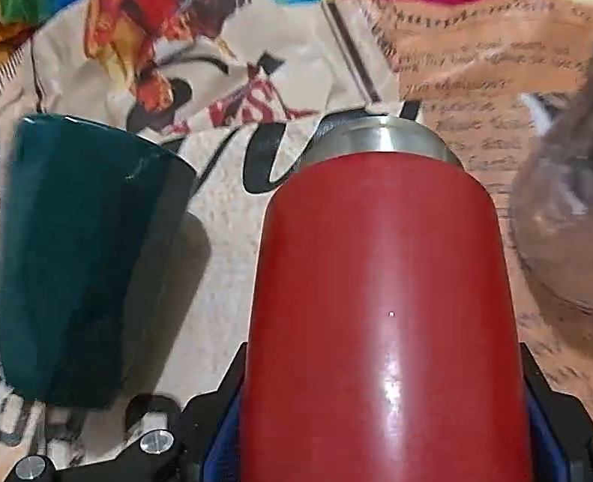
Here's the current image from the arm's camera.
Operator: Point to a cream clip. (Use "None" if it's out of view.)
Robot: None
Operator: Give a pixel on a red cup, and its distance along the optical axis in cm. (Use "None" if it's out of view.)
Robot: x=385, y=414, 6.9 cm
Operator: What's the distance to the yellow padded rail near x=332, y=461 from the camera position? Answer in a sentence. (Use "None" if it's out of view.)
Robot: None
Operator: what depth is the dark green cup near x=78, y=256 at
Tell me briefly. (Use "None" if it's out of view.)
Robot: About 12.7 cm.
